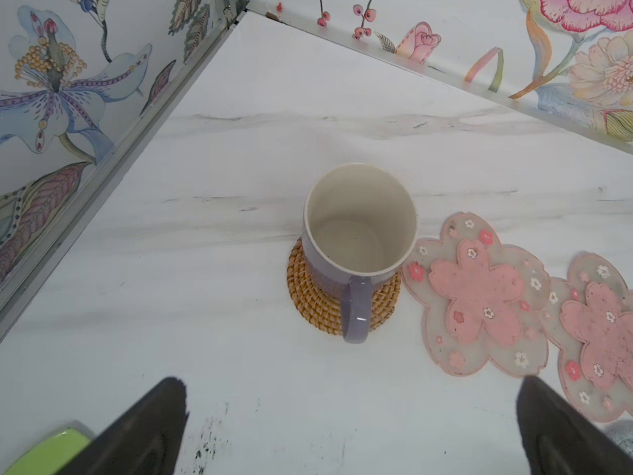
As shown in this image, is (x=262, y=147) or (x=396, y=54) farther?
(x=396, y=54)

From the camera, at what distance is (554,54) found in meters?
0.40

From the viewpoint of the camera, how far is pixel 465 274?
336mm

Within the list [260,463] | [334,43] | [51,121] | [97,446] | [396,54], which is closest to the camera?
[97,446]

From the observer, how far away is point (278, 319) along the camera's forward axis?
1.024 feet

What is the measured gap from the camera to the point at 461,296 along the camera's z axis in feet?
1.08

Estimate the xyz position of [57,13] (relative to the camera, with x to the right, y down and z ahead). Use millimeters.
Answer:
(-219, -180, 302)

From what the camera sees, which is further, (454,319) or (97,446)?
(454,319)

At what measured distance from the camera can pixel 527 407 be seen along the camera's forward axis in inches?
3.55

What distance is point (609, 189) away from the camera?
0.39 m

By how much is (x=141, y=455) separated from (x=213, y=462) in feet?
0.71

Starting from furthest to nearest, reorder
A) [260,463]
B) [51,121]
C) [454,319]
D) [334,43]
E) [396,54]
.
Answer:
[396,54] > [334,43] > [51,121] > [454,319] > [260,463]

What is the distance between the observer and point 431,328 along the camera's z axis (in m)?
0.31

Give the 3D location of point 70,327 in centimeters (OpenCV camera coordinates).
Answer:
(-19.1, 6.4, 30.1)

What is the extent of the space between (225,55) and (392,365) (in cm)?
38.0

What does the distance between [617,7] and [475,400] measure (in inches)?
16.83

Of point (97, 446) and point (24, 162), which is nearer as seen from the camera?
point (97, 446)

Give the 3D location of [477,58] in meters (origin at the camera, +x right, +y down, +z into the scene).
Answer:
(0.226, -0.234, 0.441)

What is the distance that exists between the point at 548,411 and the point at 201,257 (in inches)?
11.58

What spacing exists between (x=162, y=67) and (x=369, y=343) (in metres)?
0.40

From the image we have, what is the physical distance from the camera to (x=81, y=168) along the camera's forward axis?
394mm

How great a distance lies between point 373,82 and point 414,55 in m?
0.10

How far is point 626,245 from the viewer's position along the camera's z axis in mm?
363
